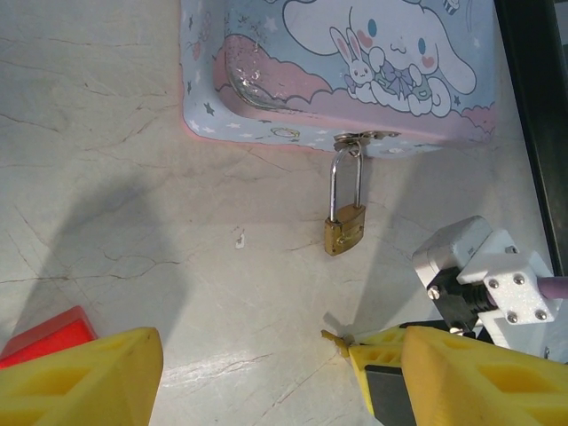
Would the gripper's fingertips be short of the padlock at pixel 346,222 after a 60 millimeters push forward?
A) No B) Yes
B) Yes
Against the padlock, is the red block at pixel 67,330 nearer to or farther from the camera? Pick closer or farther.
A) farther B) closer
B) closer
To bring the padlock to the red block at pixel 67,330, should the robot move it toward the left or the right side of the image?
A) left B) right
A) left
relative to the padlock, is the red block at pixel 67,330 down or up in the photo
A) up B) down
B) down
